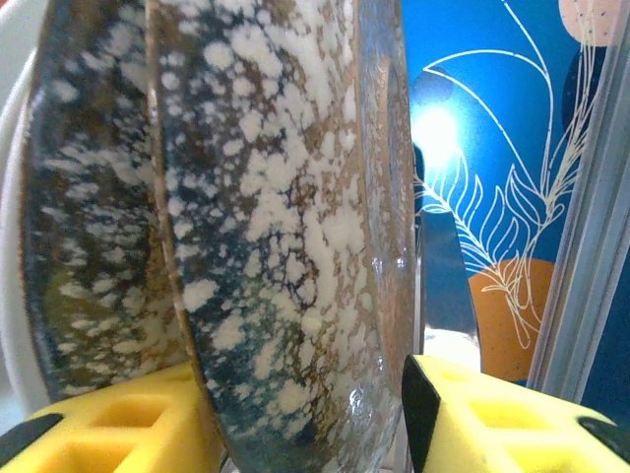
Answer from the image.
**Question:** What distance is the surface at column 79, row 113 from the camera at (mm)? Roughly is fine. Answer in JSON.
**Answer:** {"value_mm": 63}

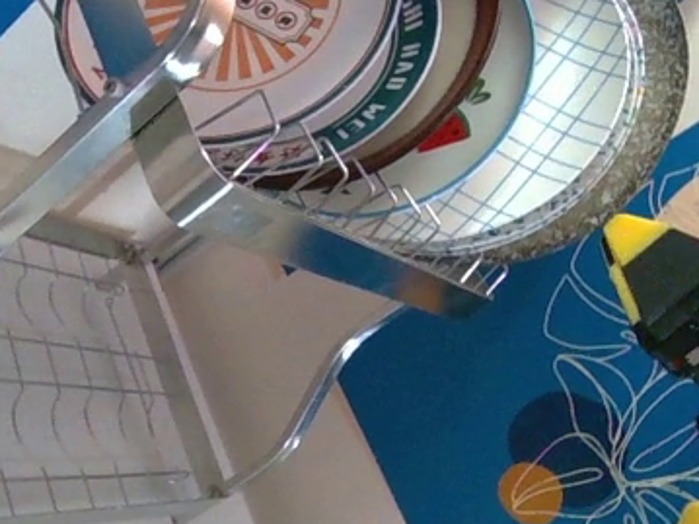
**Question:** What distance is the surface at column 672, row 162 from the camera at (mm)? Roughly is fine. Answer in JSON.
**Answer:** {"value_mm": 760}

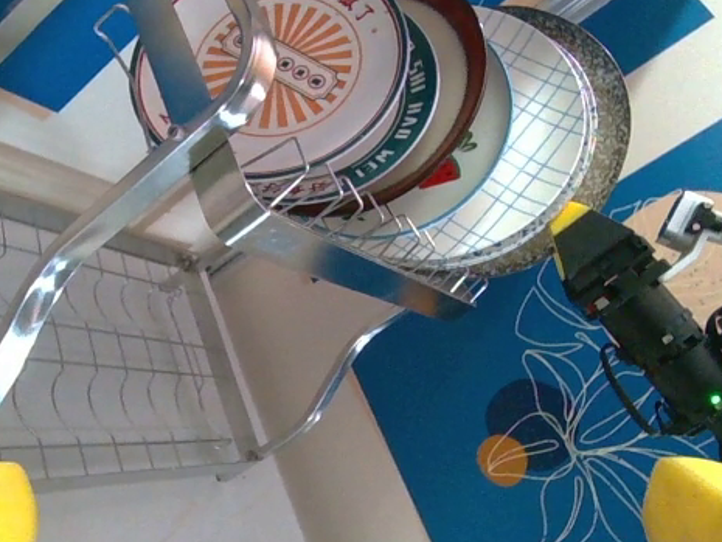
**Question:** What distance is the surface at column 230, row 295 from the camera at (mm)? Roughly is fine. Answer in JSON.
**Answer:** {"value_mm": 991}

